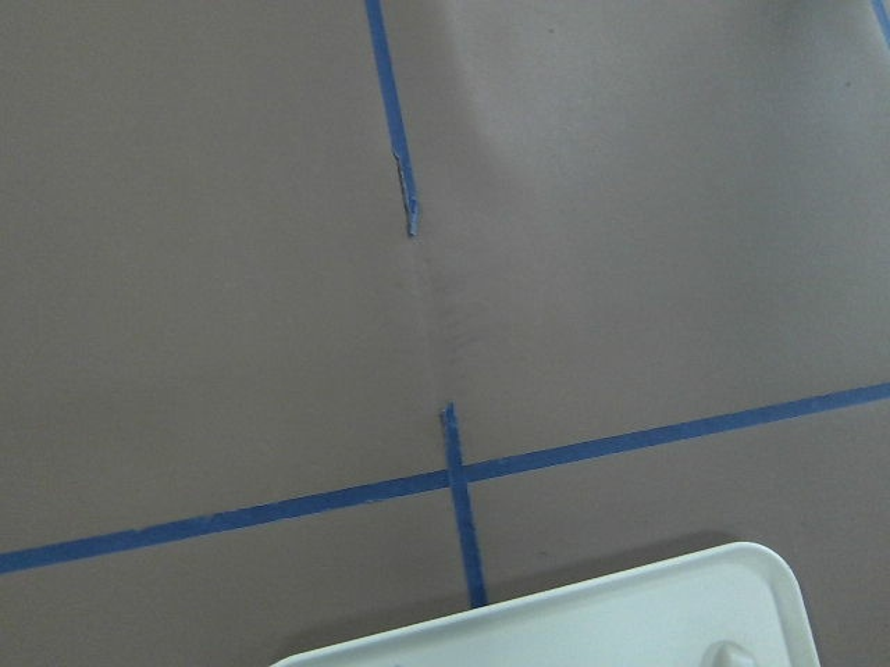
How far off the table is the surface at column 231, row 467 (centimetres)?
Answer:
0.0
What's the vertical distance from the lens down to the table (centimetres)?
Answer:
36.5
